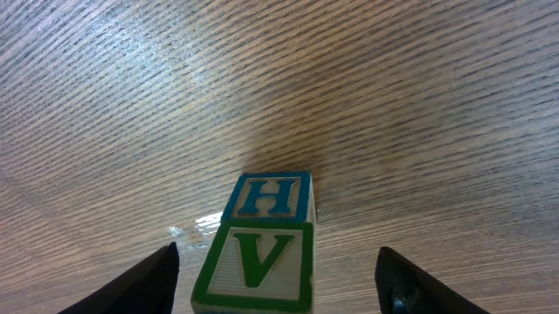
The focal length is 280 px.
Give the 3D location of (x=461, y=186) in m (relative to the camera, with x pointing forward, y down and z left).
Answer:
(0.111, 0.012, -0.073)

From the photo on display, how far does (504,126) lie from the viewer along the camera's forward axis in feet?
0.32

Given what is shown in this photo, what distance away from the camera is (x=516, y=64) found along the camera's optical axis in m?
0.09

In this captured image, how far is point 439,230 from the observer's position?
12.3 cm

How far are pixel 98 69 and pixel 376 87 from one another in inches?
3.97

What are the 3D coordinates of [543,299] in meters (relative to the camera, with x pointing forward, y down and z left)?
(0.137, 0.070, -0.129)

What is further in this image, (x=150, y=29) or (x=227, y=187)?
(x=227, y=187)

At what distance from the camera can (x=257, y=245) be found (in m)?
0.08

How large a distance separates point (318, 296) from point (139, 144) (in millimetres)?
122

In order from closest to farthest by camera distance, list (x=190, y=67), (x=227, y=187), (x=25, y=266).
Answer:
(x=190, y=67), (x=227, y=187), (x=25, y=266)

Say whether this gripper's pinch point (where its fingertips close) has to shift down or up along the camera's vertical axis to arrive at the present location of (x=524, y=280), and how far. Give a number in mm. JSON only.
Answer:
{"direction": "down", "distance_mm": 24}

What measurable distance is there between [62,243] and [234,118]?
0.14m

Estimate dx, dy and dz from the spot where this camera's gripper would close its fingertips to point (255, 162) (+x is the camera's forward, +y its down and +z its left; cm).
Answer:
(2.2, -3.2, 0.9)

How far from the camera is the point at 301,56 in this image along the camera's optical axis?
0.09 m

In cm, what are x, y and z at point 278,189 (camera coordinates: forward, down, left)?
(10.2, 1.2, 0.0)

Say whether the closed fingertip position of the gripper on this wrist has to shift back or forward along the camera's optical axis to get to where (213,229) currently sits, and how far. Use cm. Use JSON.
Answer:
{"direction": "forward", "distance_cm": 4.5}

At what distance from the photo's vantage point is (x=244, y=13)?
89 millimetres

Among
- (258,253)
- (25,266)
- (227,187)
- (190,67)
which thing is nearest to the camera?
(258,253)

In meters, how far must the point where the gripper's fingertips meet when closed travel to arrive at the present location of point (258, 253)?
0.02

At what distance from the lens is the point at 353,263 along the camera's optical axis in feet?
0.46

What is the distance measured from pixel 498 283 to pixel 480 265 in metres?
0.02

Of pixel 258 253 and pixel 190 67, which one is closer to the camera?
pixel 258 253

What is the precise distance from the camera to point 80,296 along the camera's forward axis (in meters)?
0.19

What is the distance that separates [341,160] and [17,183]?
0.519 ft

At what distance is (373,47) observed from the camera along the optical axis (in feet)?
0.29

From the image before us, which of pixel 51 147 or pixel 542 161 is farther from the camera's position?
pixel 51 147

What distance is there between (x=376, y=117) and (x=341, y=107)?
1.3 cm
